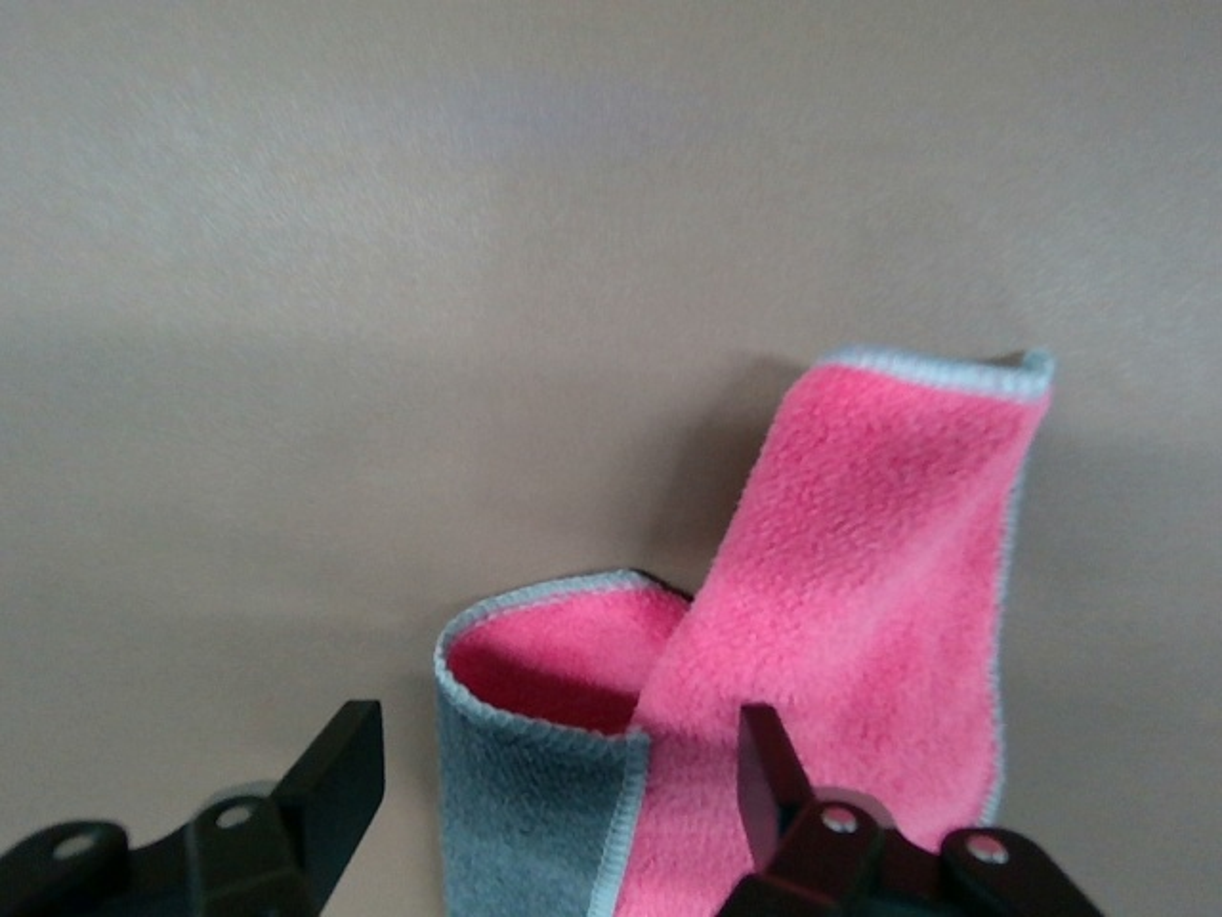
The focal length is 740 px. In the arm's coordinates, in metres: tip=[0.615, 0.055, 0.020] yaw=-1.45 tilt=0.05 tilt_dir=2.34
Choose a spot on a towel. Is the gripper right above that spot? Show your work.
Towel: pixel (592, 692)
Going straight down, the gripper lands at: (567, 730)
Gap right in the picture ≈ 0.005 m
Gap up in the picture ≈ -0.001 m
Picture right, in the arm's axes = (cos(yaw), sin(yaw)) = (cos(-1.45), sin(-1.45)) = (0.121, -0.993)
Picture up, in the arm's axes = (-sin(yaw), cos(yaw)) = (0.993, 0.121)
Move = gap right × picture right + gap up × picture up = 0.005 × (0.121, -0.993) + (-0.001) × (0.993, 0.121) = (0.000, -0.005) m
Target = tip + move = (0.615, 0.055) + (0.000, -0.005) = (0.615, 0.050) m
Length of the move = √(0.000² + (-0.005)²) = 0.005 m
Lined up (within 0.02 m)? 0.005 < 0.02, so yes
